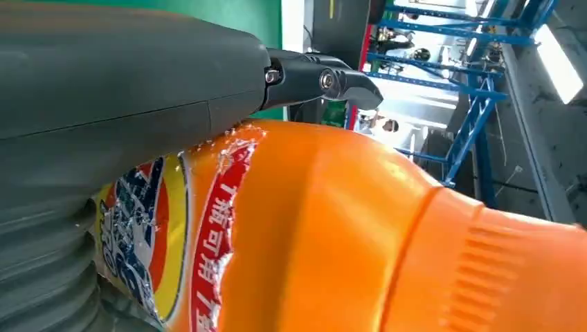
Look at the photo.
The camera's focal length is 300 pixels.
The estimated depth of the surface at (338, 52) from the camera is 1.073 m.
